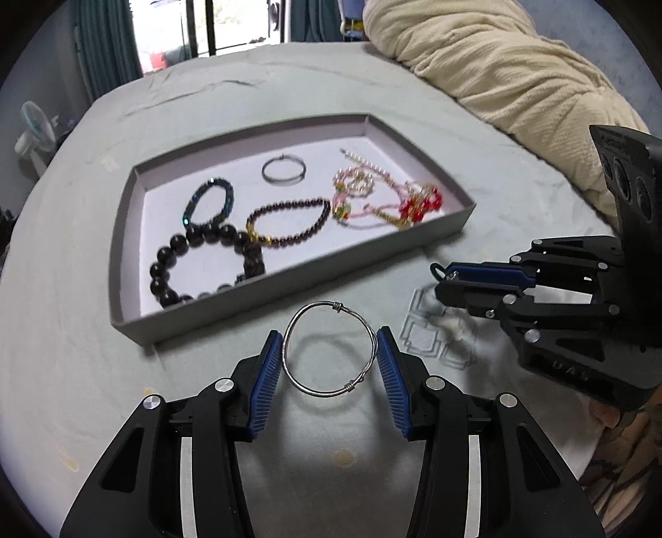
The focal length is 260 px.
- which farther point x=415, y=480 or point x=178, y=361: point x=178, y=361
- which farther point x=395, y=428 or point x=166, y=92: point x=166, y=92
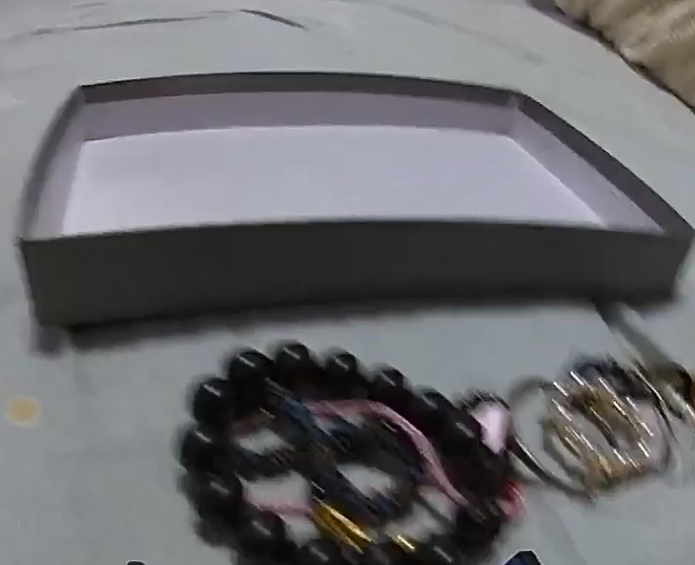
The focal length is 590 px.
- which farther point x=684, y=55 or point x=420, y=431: point x=684, y=55
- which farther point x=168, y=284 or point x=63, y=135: point x=63, y=135
